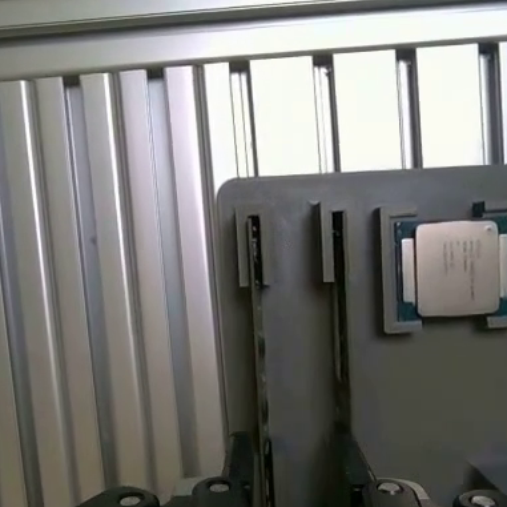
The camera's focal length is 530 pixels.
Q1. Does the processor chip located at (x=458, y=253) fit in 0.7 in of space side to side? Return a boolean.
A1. False

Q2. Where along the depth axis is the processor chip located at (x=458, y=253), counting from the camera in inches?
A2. 9 in

